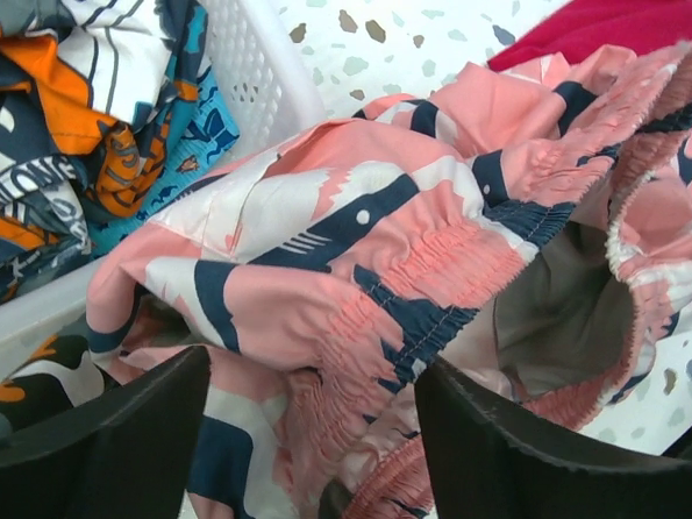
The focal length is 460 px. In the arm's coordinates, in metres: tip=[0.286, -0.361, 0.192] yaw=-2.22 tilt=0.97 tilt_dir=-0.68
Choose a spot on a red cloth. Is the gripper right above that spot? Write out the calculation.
Red cloth: pixel (644, 26)
Where the gripper would land: (310, 357)
Gap right in the picture ≈ 0.256 m
Gap up in the picture ≈ 0.246 m
Picture right, in the arm's axes = (cos(yaw), sin(yaw)) = (cos(-2.22), sin(-2.22)) = (-0.605, -0.797)
Picture up, in the arm's axes = (-sin(yaw), cos(yaw)) = (0.797, -0.605)
Move = gap right × picture right + gap up × picture up = 0.256 × (-0.605, -0.797) + 0.246 × (0.797, -0.605) = (0.041, -0.353) m
Goal = tip + move = (0.286, -0.361) + (0.041, -0.353) = (0.327, -0.714) m
Distance to move = √(0.041² + (-0.353)²) = 0.355 m
Lined up (within 0.02 m)? 0.355 ≥ 0.02, so no
